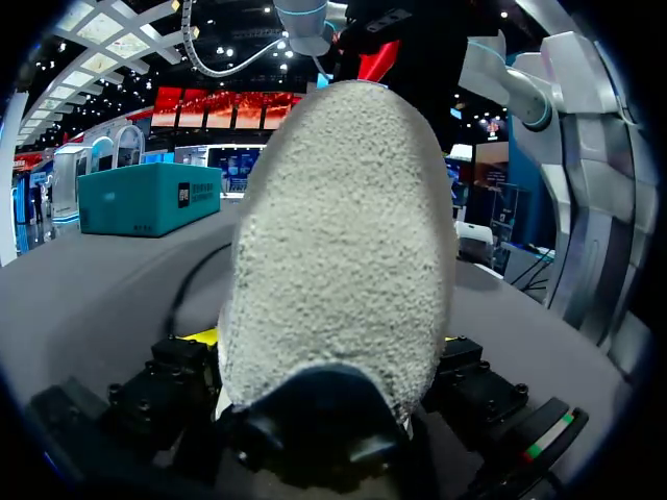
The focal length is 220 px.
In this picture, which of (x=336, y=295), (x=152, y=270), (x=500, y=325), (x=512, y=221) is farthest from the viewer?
(x=512, y=221)

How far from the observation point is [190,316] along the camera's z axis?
0.482 feet

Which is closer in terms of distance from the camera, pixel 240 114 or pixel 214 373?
pixel 214 373

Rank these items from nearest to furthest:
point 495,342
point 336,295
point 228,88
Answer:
point 336,295 → point 495,342 → point 228,88

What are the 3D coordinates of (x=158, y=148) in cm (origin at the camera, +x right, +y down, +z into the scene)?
(-414.5, -249.7, 383.9)

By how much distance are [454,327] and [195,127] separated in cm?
580.7

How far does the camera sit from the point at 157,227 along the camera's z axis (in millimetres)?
318

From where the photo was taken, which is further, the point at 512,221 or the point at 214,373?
the point at 512,221

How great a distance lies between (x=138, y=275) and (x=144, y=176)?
21.9cm

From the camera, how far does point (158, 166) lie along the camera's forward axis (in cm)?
28.5

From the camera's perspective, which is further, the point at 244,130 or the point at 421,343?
the point at 244,130

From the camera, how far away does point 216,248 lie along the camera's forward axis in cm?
31.2

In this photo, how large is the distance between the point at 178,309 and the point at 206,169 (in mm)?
486

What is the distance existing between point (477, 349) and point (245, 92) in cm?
573.6

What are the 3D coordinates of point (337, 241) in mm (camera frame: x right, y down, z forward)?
(2, -2, 49)

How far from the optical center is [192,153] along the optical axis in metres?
4.188

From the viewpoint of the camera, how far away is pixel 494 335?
0.491 feet

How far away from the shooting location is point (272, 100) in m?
4.163

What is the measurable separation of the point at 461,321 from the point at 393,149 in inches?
7.68

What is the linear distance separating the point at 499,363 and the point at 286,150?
0.638 feet

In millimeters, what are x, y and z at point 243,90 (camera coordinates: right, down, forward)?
(-1926, -3680, 3843)

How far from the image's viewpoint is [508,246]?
86.9cm

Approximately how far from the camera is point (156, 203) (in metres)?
0.305
